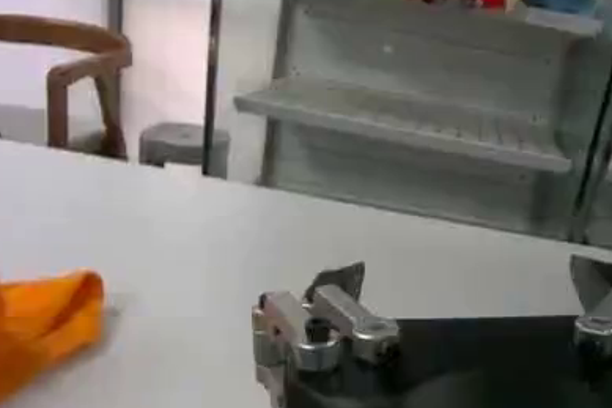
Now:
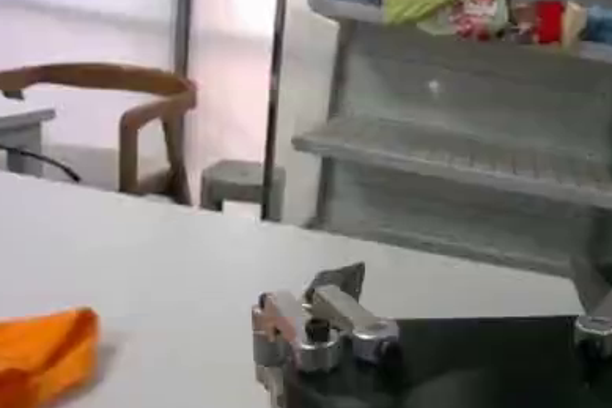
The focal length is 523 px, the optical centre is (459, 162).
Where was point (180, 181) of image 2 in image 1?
[116, 143]
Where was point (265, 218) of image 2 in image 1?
[206, 179]
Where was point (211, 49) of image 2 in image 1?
[148, 5]
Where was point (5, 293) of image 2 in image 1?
out of view
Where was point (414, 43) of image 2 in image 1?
[361, 4]
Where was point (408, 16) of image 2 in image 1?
out of view
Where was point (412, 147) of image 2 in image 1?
[358, 109]
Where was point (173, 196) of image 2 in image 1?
[110, 157]
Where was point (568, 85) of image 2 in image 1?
[515, 51]
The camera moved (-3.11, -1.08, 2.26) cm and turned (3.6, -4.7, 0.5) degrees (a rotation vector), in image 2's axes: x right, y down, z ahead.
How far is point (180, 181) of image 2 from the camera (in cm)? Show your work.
Match in image 1: (116, 143)
Lens distortion: small
Corrected for the turn = (116, 143) rotated by (-3.6, 4.7, -0.5) degrees = (174, 179)
Shift in x = 174 - 180 = -6 px, too small to triangulate
Depth ~ 171.6 cm
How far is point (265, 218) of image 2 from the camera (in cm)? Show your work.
Match in image 1: (206, 179)
Lens distortion: small
Corrected for the turn = (206, 179) rotated by (-3.6, 4.7, -0.5) degrees = (256, 213)
Shift in x = 256 - 265 = -9 px, too small to triangulate
Depth ~ 134.1 cm
